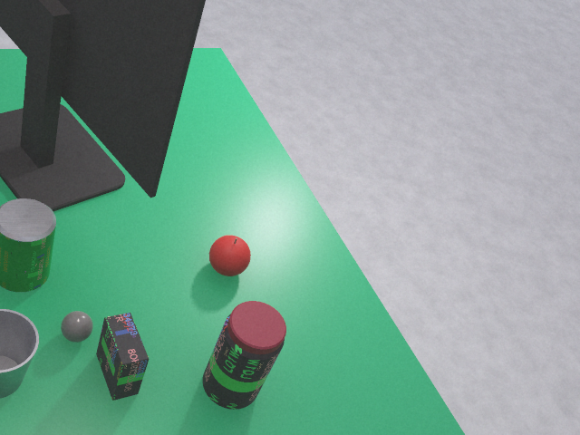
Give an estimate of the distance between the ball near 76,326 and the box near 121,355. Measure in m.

0.097m

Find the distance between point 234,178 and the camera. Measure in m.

1.265m

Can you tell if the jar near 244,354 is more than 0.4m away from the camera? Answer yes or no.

Yes

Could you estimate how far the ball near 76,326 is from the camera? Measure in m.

0.924m

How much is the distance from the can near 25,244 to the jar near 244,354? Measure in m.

0.304m

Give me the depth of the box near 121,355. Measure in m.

0.863m

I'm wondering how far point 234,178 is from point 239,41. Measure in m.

1.764m

